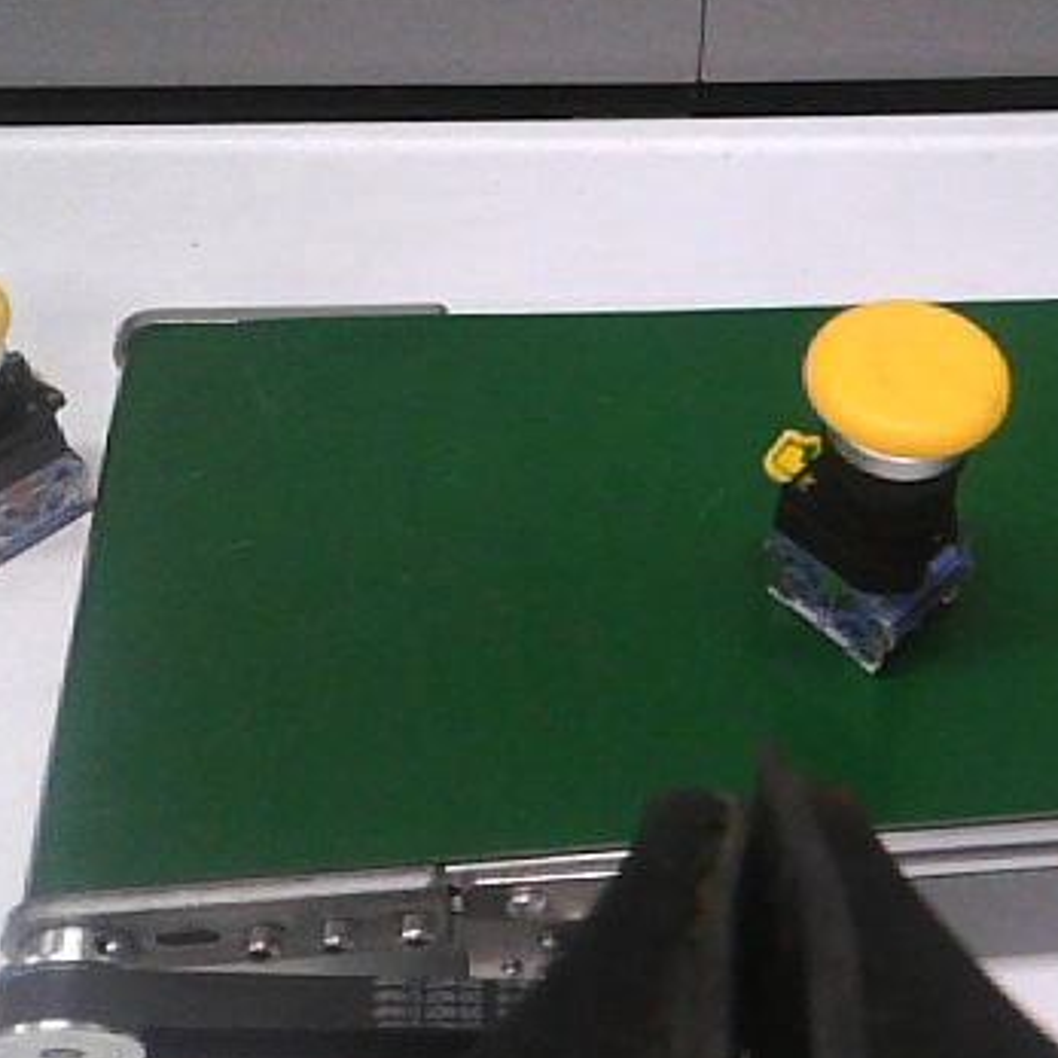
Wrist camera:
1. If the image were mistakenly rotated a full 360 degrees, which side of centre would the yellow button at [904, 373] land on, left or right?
right
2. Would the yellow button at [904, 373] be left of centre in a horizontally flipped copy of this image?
yes
